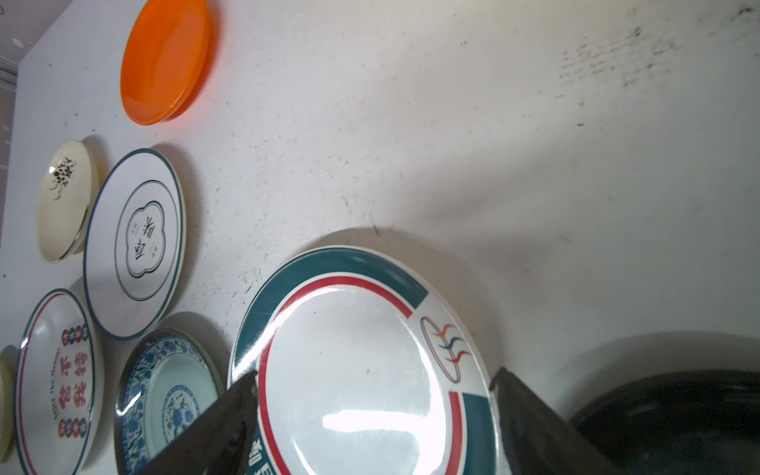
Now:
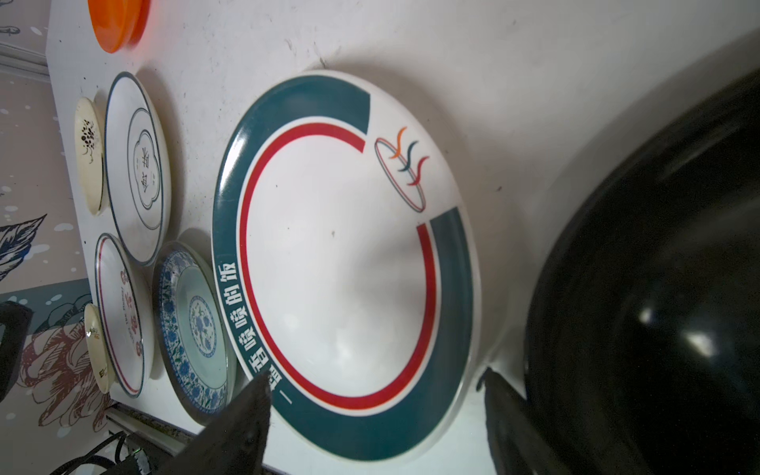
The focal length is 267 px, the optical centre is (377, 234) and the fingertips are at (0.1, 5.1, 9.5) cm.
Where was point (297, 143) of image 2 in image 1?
[346, 287]
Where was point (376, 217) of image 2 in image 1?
[412, 371]
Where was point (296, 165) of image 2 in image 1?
[340, 304]
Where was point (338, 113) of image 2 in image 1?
[392, 284]
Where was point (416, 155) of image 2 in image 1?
[458, 346]
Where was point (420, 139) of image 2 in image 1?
[467, 341]
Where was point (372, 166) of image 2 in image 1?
[415, 332]
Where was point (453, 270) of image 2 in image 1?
[481, 439]
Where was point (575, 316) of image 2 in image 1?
out of view
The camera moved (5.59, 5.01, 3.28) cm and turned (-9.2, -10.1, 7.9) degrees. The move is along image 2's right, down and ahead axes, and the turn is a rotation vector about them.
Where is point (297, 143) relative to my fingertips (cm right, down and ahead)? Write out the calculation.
Same point in image 1: (346, 287)
Lens distortion: small, but non-square pixels can throw off triangulation
Depth by eye ~ 14.1 cm
Right of the camera ~ -4.2 cm
Down from the camera ~ -4.5 cm
From the fingertips = (right, down, depth) - fingertips = (-4.2, -4.5, 14.1) - (0.1, 5.1, 9.5) = (-4.3, -9.6, 4.6) cm
Between the fingers? no
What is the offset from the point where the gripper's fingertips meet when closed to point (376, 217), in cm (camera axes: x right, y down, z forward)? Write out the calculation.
Same point in image 1: (412, 371)
Lens distortion: small, but non-square pixels can throw off triangulation
Depth by eye ~ 12.6 cm
Right of the camera = (x - centre x) * depth / focal length = (376 - 377) * 12.6 / 267 = 0.0 cm
Down from the camera = (y - centre y) * depth / focal length = (217 - 234) * 12.6 / 267 = -0.8 cm
From the fingertips = (right, down, depth) - fingertips = (0.0, -0.8, 12.6) - (0.1, 5.1, 9.5) = (-0.1, -5.9, 3.1) cm
Between the fingers? no
